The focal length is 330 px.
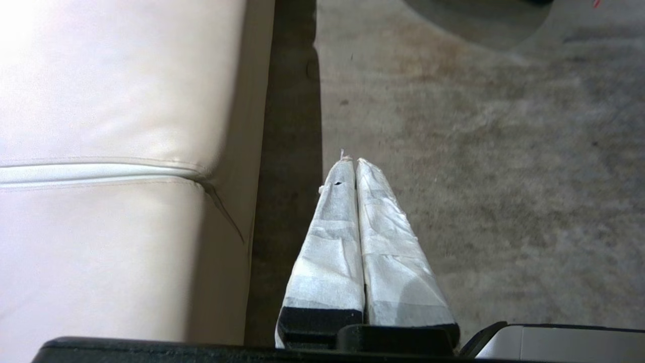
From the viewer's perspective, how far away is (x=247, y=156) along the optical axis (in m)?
0.52

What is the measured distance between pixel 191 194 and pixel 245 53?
0.26m

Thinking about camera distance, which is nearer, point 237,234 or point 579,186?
point 237,234

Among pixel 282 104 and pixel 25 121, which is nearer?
pixel 25 121

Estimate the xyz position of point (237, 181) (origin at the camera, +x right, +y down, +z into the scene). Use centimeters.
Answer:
(-11.8, -0.8, 45.0)

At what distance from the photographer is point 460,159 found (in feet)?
2.75

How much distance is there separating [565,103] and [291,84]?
0.79 metres

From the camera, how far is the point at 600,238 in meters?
0.73

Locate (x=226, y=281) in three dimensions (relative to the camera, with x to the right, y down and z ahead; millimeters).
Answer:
(-121, 117, 410)

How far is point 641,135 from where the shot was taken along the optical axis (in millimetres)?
864

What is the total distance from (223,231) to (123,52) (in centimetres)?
26.6

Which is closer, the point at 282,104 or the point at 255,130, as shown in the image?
the point at 255,130

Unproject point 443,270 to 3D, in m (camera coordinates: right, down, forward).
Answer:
(0.262, 0.180, 0.705)

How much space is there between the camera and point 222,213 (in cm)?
41.5

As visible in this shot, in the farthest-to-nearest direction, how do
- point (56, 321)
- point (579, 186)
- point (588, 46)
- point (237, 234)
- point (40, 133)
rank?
point (588, 46) > point (579, 186) > point (237, 234) > point (40, 133) > point (56, 321)

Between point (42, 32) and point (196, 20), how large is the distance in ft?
0.67

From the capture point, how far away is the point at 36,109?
0.38m

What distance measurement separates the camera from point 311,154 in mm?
854

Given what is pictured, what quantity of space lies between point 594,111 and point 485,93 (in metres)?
0.30

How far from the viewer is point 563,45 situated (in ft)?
3.41

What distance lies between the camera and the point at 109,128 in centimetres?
36.3

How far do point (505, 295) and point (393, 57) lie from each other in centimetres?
74.4

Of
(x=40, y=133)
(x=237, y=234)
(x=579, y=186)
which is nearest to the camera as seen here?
(x=40, y=133)
